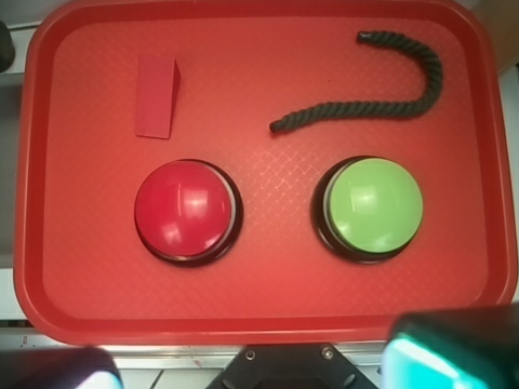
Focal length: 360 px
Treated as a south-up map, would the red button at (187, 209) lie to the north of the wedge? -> Yes
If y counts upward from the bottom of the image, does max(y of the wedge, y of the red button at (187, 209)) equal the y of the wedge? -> Yes
